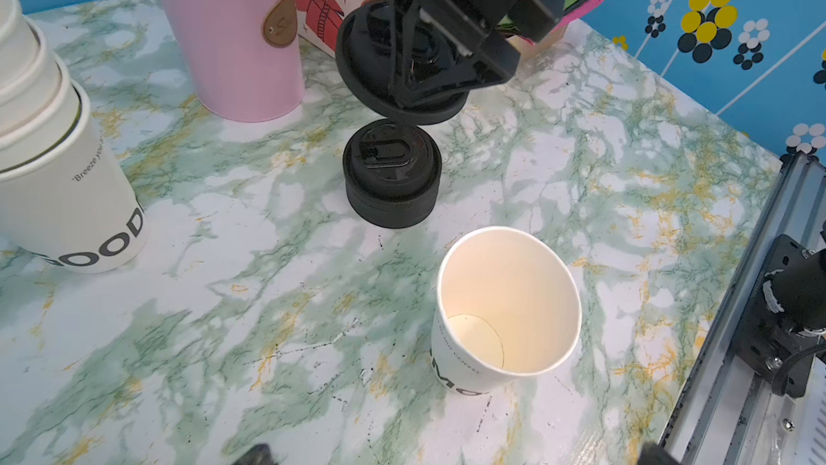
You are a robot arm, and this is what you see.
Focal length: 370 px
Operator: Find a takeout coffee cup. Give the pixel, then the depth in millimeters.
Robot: (x=507, y=310), 292 mm
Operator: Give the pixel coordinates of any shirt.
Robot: I don't see the shirt anywhere in the frame.
